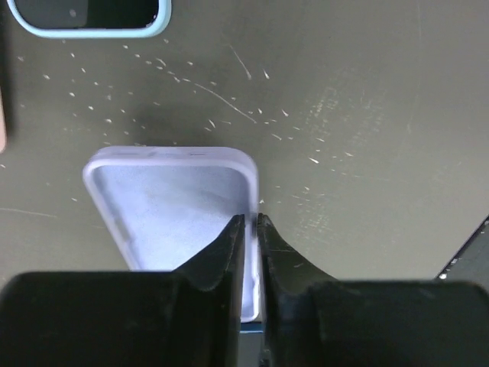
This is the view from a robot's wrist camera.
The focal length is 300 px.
Is the left half of the image free of the phone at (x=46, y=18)? Return JSON. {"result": "no"}
Which image half, left or right, should the arm drop a lid in so it shares a side with the phone? Return JSON. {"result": "left"}
